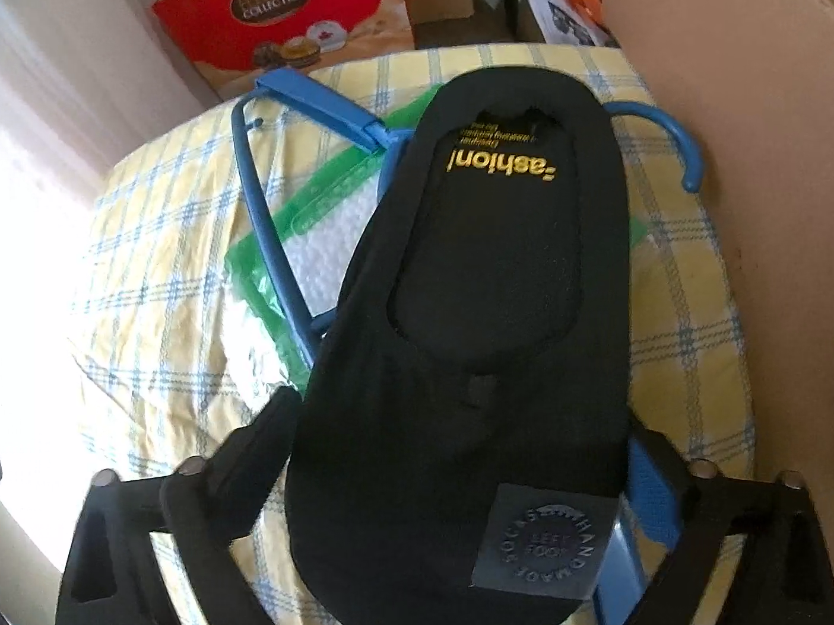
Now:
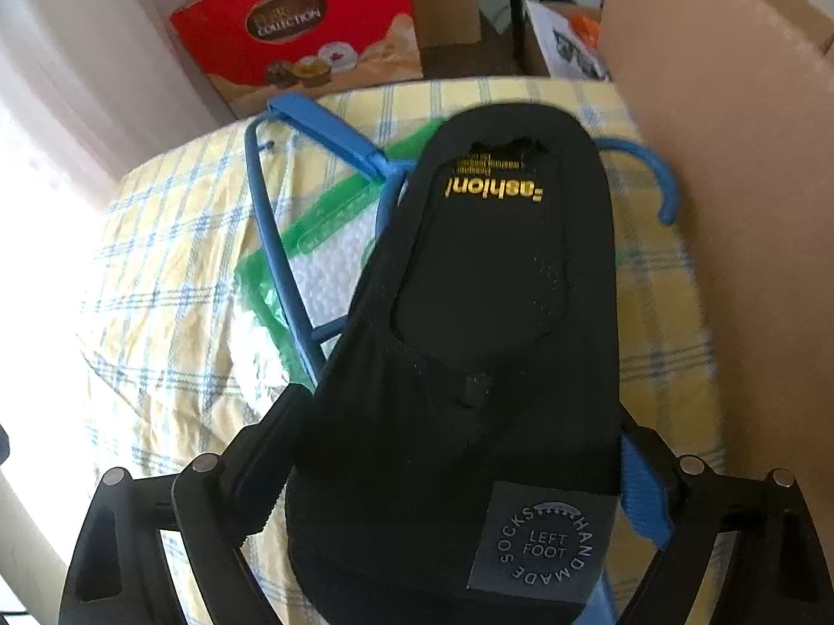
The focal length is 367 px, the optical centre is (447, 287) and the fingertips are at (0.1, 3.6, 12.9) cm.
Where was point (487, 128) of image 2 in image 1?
[491, 94]
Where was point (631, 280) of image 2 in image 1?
[655, 252]
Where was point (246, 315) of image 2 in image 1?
[238, 306]
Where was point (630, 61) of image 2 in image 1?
[638, 26]
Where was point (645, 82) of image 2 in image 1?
[657, 48]
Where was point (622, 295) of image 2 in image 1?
[645, 272]
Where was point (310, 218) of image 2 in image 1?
[304, 197]
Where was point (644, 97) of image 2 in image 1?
[658, 64]
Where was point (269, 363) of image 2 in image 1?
[266, 357]
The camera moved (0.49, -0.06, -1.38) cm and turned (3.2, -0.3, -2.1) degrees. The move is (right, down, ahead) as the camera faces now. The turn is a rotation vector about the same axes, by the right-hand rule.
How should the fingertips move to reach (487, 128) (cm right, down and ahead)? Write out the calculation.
Match in image 1: (491, 94)
Lens distortion: too large to triangulate
Depth by eye ≈ 14.5 cm
Right of the camera ≈ 1.7 cm
Down from the camera ≈ -6.8 cm
Offset = (right, down, depth) - fingertips = (1.7, -6.8, 14.5) - (0.1, 3.6, 12.9) = (1.6, -10.4, 1.6) cm
Would the fingertips close on that exact spot? no
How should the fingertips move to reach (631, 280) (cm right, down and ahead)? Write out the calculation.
Match in image 1: (655, 252)
Lens distortion: too large to triangulate
Depth by eye ≈ 14.3 cm
Right of the camera ≈ 7.8 cm
Down from the camera ≈ -0.3 cm
Offset = (right, down, depth) - fingertips = (7.8, -0.3, 14.3) - (0.1, 3.6, 12.9) = (7.7, -3.9, 1.4) cm
Would the fingertips close on that exact spot? no
